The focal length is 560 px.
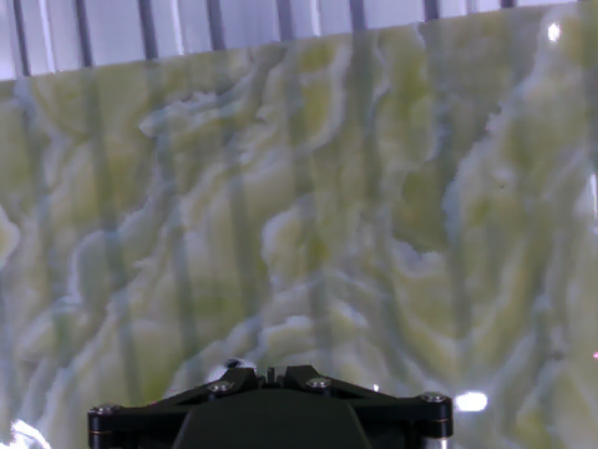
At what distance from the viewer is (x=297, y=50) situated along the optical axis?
31.9 centimetres

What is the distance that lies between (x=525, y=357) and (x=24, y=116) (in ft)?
1.061

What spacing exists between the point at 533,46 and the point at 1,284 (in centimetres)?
33.9

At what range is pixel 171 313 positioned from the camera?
0.336m

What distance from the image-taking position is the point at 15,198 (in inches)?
13.31

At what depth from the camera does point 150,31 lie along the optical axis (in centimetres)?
32.5

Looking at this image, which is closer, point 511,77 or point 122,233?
point 511,77

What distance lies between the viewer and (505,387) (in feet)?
1.062

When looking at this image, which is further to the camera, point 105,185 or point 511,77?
point 105,185

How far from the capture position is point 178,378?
339mm

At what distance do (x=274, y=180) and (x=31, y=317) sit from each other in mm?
174

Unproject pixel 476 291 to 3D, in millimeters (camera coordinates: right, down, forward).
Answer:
(100, 37, 321)

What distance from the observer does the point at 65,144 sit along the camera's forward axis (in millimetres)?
333

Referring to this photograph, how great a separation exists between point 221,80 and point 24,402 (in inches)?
9.23

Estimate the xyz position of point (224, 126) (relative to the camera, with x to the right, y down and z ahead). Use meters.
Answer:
(-0.043, -0.057, 0.325)

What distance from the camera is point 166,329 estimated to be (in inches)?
13.28

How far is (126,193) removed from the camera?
0.332 m

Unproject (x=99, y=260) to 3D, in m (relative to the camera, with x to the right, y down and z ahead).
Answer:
(-0.121, 0.022, 0.337)

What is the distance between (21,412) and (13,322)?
58 millimetres

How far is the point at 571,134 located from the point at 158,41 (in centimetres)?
23.4
